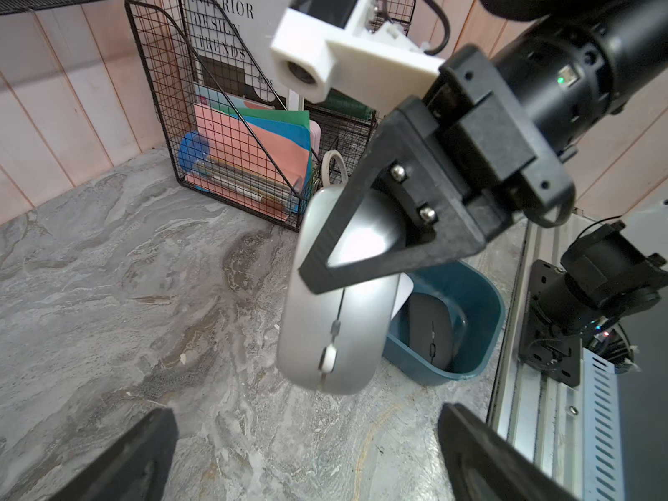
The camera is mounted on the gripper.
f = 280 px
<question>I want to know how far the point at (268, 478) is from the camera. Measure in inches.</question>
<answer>Somewhere near 10.5 in.</answer>
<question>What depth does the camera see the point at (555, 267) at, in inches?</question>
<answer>Estimated at 19.9 in.</answer>
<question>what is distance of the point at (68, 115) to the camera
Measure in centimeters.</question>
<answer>The depth is 42.3 cm.</answer>
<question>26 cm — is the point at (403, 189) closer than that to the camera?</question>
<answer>Yep.</answer>
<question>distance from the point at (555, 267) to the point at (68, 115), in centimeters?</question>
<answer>They're about 83.8 cm apart.</answer>
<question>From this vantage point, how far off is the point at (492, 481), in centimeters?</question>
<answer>It's 7.4 cm away.</answer>
